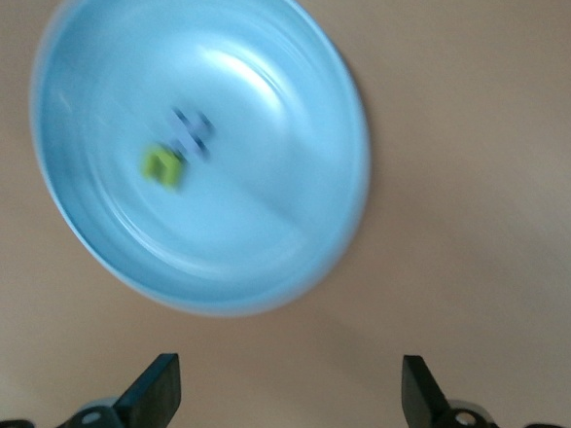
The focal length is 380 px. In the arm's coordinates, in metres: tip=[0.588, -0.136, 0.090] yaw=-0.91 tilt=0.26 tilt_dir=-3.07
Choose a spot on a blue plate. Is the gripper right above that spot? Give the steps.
Blue plate: at (292, 239)
Going straight down, the gripper lands at: (319, 284)
Gap right in the image ≈ -0.015 m
Gap up in the image ≈ 0.034 m
Image right, in the arm's axes = (cos(yaw), sin(yaw)) = (cos(-0.91), sin(-0.91)) = (0.614, -0.790)
Image up, in the arm's axes = (-sin(yaw), cos(yaw)) = (0.790, 0.614)
Move = gap right × image right + gap up × image up = -0.015 × (0.614, -0.790) + 0.034 × (0.790, 0.614) = (0.018, 0.033) m
Target = tip + move = (0.588, -0.136) + (0.018, 0.033) = (0.606, -0.103) m
Length of the move = √(0.018² + 0.033²) = 0.038 m
Lined up (within 0.02 m)? 0.038 ≥ 0.02, so no
